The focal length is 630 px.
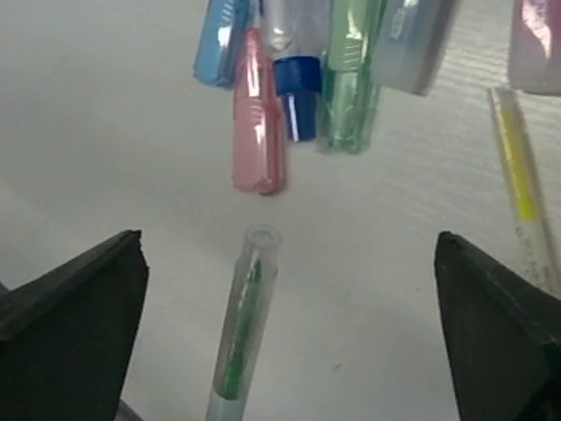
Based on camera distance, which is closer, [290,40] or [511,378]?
[511,378]

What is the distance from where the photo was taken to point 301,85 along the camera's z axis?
28.7cm

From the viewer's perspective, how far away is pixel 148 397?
0.41 meters

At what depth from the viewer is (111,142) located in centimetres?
42.4

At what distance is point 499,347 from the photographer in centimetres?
9.9

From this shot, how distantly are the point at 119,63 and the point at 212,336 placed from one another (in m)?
0.19

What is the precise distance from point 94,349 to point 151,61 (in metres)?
0.30

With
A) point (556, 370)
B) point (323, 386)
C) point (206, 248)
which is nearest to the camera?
point (556, 370)

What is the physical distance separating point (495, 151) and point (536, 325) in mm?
171

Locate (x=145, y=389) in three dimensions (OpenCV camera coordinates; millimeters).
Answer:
(-84, 112, 408)

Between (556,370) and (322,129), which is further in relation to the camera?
(322,129)

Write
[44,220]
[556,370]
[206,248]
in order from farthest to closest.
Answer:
[44,220] → [206,248] → [556,370]

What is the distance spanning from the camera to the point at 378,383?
0.949ft

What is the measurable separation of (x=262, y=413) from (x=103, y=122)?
21.9 cm

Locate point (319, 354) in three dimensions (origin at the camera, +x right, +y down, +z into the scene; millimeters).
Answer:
(19, 70, 312)

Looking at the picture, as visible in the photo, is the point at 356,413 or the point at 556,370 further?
the point at 356,413

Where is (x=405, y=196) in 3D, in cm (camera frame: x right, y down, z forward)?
(5.5, -0.6, 27.5)

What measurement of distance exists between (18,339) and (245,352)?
7.3 centimetres

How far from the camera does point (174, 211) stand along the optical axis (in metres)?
0.38

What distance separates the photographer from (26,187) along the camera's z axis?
50.4cm

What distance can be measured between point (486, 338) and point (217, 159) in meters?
0.26

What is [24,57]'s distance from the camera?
0.50 metres

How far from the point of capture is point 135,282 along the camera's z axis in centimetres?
14.4
